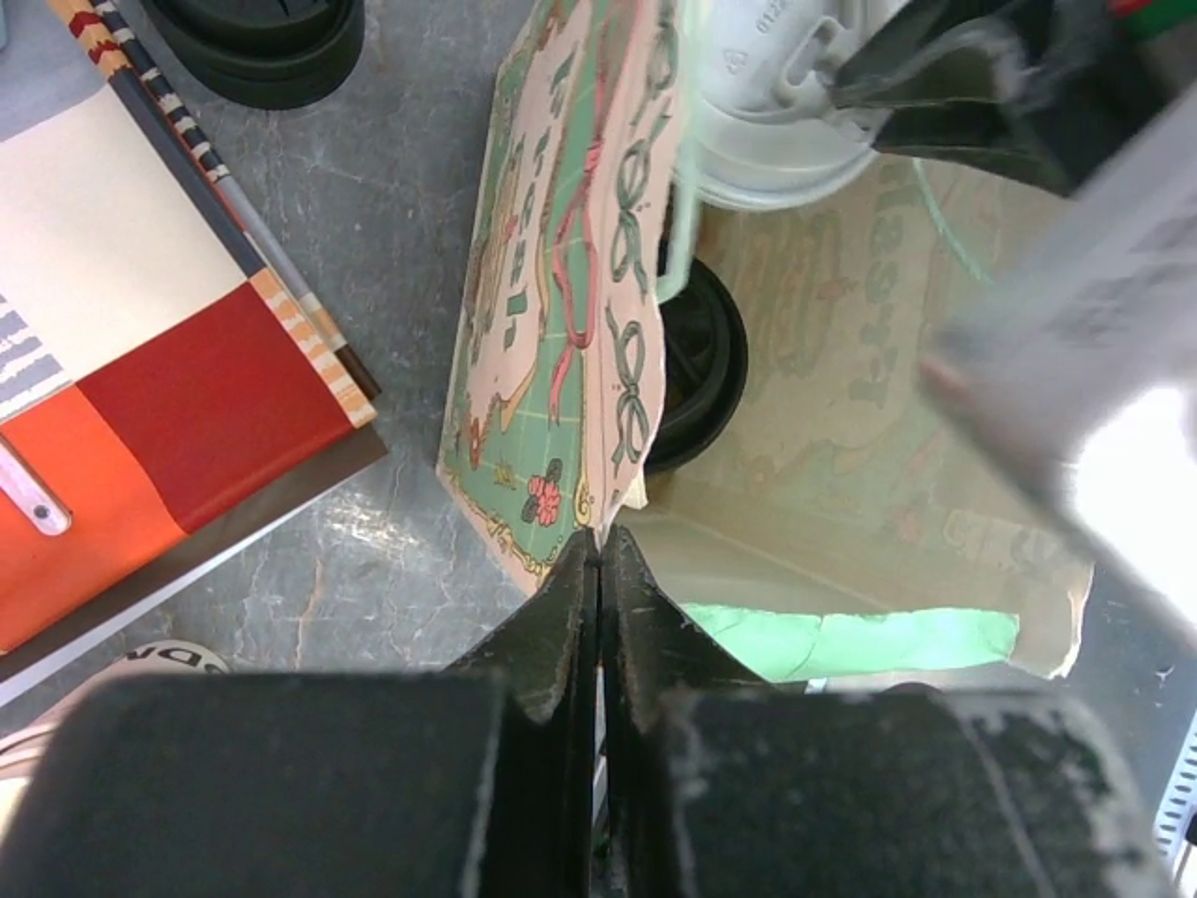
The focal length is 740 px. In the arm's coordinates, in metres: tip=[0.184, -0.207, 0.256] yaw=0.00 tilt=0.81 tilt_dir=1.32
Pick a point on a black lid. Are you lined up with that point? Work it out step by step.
Black lid: pixel (268, 55)
Where the gripper would land if lowered vertically: (490, 439)
Gap right in the image ≈ -0.093 m
Gap up in the image ≈ 0.167 m
Image right, in the arm's axes = (cos(yaw), sin(yaw)) = (cos(0.00), sin(0.00)) = (1.000, 0.000)
Image up, in the arm's axes = (-sin(yaw), cos(yaw)) = (0.000, 1.000)
Move = gap right * image right + gap up * image up = -0.093 * (1.000, 0.000) + 0.167 * (0.000, 1.000) = (-0.093, 0.167) m
Goal = tip + move = (0.184, -0.207) + (-0.093, 0.167) = (0.091, -0.040) m
Distance to move = sqrt((-0.093)^2 + 0.167^2) = 0.191 m
Lined up (within 0.02 m)? 0.191 >= 0.02, so no
